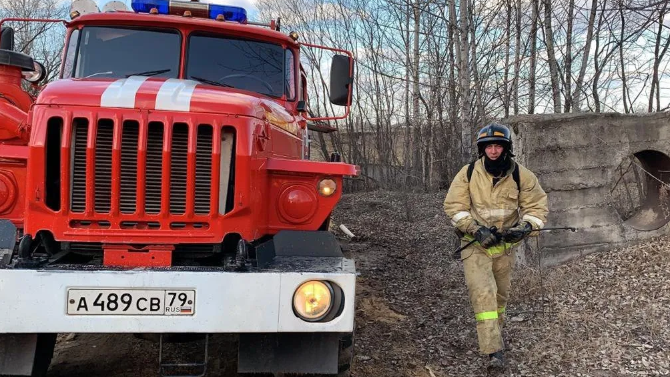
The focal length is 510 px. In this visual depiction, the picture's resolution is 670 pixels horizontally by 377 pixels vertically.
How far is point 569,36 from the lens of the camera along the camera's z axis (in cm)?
945

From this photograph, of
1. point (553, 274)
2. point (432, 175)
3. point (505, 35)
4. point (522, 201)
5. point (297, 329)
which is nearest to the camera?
point (297, 329)

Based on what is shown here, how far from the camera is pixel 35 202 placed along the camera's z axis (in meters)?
2.93

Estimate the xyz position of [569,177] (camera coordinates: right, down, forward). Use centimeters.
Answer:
(272, -13, 592)

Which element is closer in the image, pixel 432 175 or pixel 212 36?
pixel 212 36

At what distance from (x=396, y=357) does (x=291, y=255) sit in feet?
5.46

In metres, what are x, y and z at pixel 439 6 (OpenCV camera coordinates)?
(1.71, -2.99, 8.36)

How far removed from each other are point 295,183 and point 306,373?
1221mm

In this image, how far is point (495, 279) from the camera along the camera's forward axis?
14.1 feet

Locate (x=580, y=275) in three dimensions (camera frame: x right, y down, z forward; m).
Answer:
(2.66, 0.94, 5.51)

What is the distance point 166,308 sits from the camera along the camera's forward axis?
2.59 m

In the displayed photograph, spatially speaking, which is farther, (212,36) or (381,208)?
(381,208)

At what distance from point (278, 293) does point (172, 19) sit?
284cm

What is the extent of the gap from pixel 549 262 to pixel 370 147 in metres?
15.8

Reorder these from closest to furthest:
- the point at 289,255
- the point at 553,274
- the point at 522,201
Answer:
the point at 289,255
the point at 522,201
the point at 553,274

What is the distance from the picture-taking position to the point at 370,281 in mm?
6806

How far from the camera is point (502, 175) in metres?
4.22

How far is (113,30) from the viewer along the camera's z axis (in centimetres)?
439

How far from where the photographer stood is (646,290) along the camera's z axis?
497 centimetres

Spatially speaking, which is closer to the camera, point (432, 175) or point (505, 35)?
point (505, 35)

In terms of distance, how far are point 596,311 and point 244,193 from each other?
141 inches

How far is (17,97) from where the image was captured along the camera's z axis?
446cm

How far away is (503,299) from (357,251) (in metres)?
4.61
